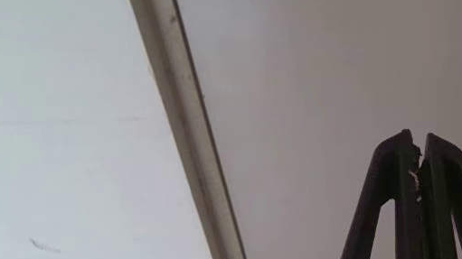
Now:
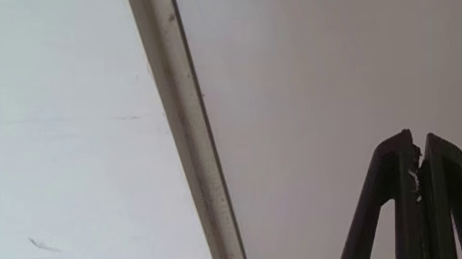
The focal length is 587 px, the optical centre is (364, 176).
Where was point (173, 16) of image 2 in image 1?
[174, 18]
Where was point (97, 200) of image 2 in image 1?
[97, 201]
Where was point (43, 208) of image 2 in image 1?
[44, 208]
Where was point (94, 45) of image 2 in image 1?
[95, 46]
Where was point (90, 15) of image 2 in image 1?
[92, 17]
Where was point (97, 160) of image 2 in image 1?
[98, 161]
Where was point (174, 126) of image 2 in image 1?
[175, 127]
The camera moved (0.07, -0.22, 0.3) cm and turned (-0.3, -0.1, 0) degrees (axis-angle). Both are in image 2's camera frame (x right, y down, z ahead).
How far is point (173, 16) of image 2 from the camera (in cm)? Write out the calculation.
In image 1: (174, 18)
Lens distortion: small
With the camera's turn undone = (174, 18) rotated by (0.3, 0.1, 0) degrees = (175, 15)
Disparity in x = 175 − 173 = 2 px, too small to triangulate
Depth by eye ≈ 59.0 cm
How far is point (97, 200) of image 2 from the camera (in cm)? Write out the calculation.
In image 1: (97, 201)
Lens distortion: small
With the camera's turn undone = (97, 201) rotated by (0.3, 0.1, 0) degrees = (98, 198)
Disparity in y = 198 − 200 = -2 px, too small to triangulate
Depth by eye ≈ 71.5 cm
